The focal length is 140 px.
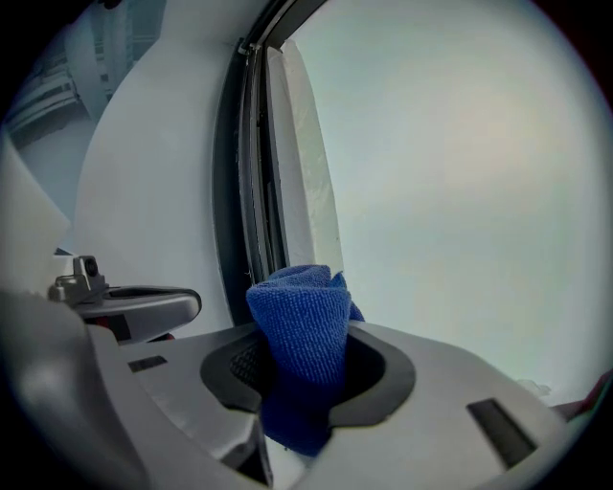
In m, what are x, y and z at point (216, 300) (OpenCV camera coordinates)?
(-0.149, 0.092, 0.207)

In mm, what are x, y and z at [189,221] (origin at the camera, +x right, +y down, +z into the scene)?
(-185, -36, 188)

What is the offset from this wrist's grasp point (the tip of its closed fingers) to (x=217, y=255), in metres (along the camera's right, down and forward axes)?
(-0.136, -0.036, 0.103)

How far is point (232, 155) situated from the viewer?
0.192 meters

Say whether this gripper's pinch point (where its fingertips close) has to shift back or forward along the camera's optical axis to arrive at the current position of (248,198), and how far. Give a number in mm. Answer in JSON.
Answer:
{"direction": "forward", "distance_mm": 72}

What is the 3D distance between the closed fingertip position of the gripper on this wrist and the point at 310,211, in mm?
149

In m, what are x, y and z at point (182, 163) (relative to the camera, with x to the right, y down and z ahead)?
(-0.208, -0.135, 0.177)

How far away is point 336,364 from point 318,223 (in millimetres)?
170

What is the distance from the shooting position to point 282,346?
6.7 cm

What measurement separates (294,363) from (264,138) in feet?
0.879

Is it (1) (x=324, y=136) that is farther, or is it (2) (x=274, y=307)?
(1) (x=324, y=136)

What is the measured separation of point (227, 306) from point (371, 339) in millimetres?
229

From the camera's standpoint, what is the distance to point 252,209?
0.592ft

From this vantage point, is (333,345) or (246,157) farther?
(246,157)

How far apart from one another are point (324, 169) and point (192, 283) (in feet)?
0.849

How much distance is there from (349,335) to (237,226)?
0.190 meters

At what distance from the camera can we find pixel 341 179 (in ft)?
0.577

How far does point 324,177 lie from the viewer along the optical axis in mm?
184

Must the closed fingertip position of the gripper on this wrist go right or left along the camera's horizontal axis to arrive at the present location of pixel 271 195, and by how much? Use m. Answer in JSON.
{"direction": "left", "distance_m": 0.044}

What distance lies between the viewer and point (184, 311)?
0.092 m

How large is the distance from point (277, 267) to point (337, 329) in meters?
0.139

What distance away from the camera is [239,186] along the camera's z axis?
0.174m

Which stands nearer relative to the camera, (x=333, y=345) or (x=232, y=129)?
(x=333, y=345)

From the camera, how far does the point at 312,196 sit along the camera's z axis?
0.207m

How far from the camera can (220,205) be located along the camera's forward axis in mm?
194
